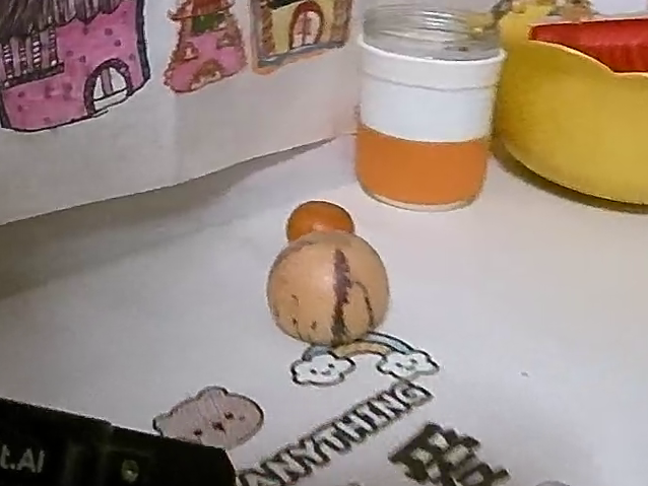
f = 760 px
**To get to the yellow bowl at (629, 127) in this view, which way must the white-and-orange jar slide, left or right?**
right

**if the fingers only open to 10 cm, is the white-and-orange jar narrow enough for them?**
Yes.

